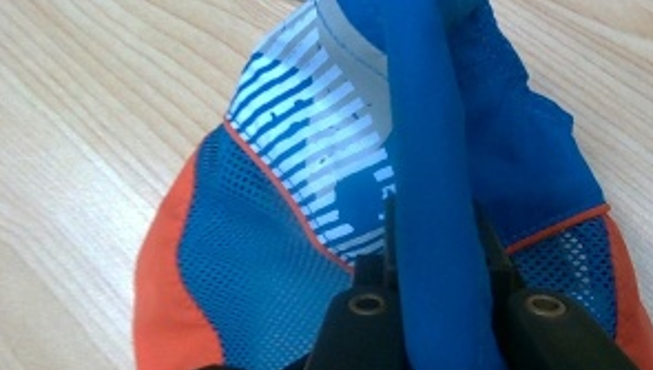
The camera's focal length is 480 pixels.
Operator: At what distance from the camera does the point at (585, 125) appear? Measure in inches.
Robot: About 6in from the camera.
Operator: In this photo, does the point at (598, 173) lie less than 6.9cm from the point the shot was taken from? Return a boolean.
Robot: false
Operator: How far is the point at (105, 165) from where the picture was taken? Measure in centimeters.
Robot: Somewhere near 19cm.
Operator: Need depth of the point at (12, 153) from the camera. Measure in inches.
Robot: Estimated at 8in.
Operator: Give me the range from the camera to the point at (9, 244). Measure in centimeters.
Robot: It's about 19cm away.
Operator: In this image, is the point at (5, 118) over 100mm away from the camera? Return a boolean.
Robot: true
